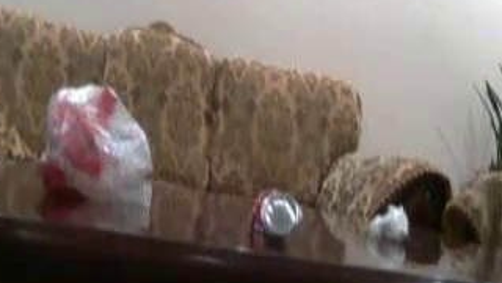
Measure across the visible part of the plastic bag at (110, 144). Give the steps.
True span ≈ 15.9 cm
Opposite edges: (47, 140), (148, 147)
Span in the image = √((148 − 47)² + (147 − 140)²) = 101 px
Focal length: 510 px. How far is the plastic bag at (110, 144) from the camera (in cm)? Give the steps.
Depth = focal length × true span / span in the image = 510 × 15.9 / 101 = 80.3 cm
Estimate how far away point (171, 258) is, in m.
0.628
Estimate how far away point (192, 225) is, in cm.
75.3
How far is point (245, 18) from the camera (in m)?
2.790
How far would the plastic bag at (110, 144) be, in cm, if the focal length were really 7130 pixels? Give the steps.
Depth = focal length × true span / span in the image = 7130 × 15.9 / 101 = 1122.4 cm
